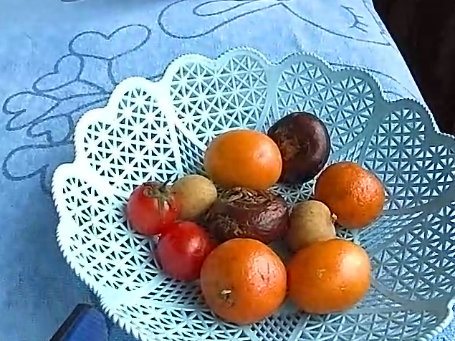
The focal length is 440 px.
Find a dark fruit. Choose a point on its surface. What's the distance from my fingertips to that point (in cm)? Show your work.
Where the fingertips would meet: pixel (282, 306), depth ≈ 12.9 cm
Dark fruit: pixel (301, 137), depth ≈ 25.5 cm
Ahead = object depth - fingertip depth = 25.5 - 12.9 = 12.6 cm
Right of the fingertips ≈ 1.2 cm
Down from the fingertips ≈ -6.4 cm
Straight-line distance = √(ahead² + right² + down²) = √(12.6² + 1.2² + (-6.4)²) = 14.2 cm
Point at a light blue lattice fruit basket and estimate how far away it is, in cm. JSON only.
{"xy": [153, 127], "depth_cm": 25.4}
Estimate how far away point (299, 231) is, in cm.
21.7
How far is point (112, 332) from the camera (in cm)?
18.6
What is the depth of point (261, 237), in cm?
21.2
